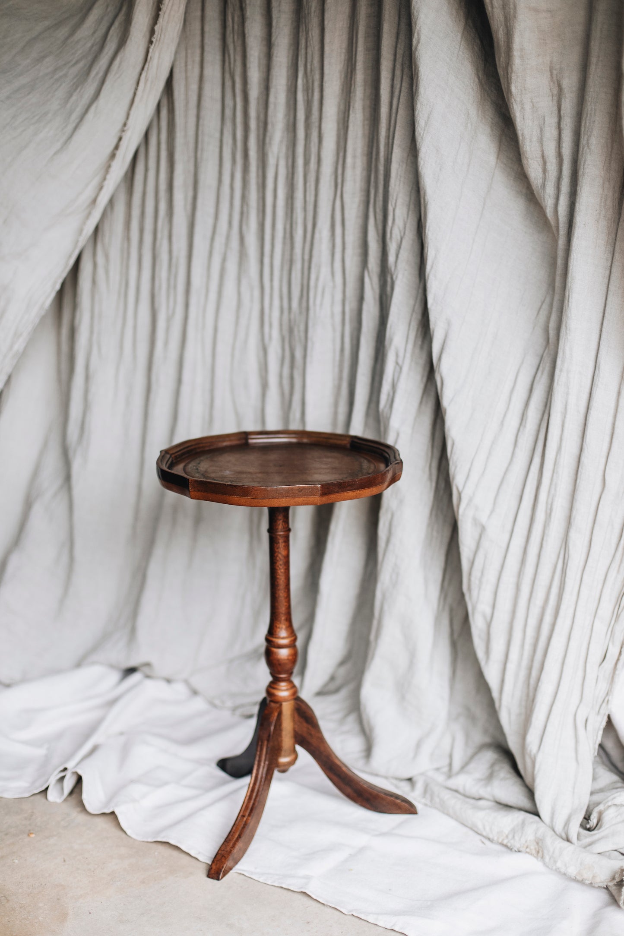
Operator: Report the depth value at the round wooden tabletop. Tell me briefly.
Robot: Close to 1.42 m.
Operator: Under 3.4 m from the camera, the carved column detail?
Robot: Yes.
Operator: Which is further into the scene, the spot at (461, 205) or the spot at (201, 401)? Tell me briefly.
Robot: The spot at (201, 401) is more distant.
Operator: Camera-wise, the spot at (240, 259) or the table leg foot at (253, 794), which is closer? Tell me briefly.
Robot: The table leg foot at (253, 794) sits closer.
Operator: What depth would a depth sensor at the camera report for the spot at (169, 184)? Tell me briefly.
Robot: Estimated at 1.75 m.
